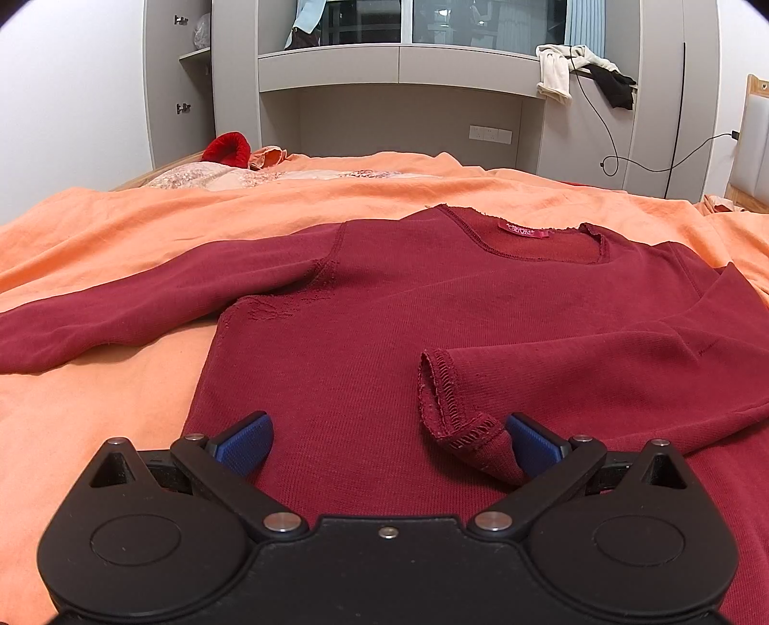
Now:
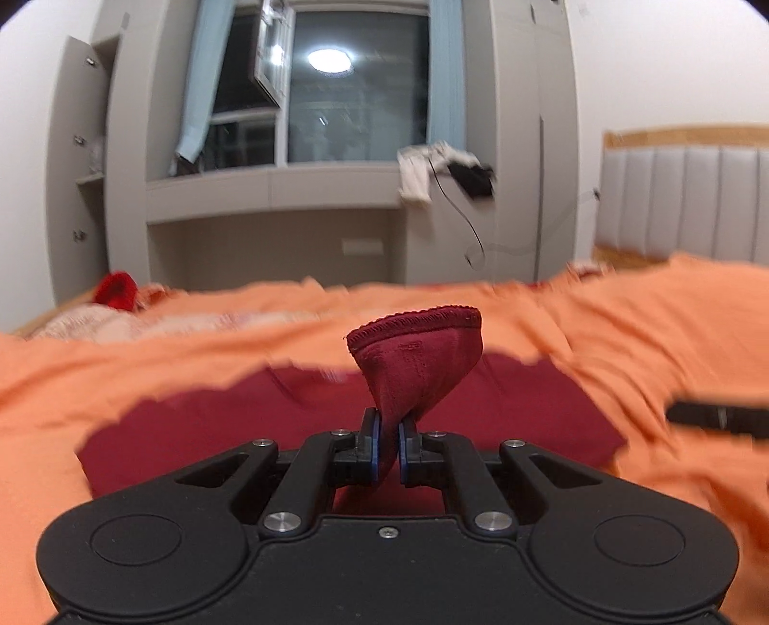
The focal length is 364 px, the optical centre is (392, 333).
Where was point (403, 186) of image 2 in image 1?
[542, 78]
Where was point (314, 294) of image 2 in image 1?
[452, 168]
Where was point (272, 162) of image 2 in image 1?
[396, 41]
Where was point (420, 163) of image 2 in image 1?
[561, 59]
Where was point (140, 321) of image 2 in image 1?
[257, 175]
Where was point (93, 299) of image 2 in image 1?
[200, 159]
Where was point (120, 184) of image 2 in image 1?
[230, 56]
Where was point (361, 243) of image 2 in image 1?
[489, 130]
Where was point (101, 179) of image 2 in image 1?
[207, 52]
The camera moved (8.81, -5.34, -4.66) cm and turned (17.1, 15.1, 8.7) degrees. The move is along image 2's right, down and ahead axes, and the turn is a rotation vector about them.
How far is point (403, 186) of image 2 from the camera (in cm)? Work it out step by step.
In image 1: (542, 78)
Lens distortion: too large to triangulate
Estimated depth ≈ 160.1 cm
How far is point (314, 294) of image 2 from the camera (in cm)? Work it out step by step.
In image 1: (452, 168)
Lens distortion: too large to triangulate
Estimated depth ≈ 110.5 cm
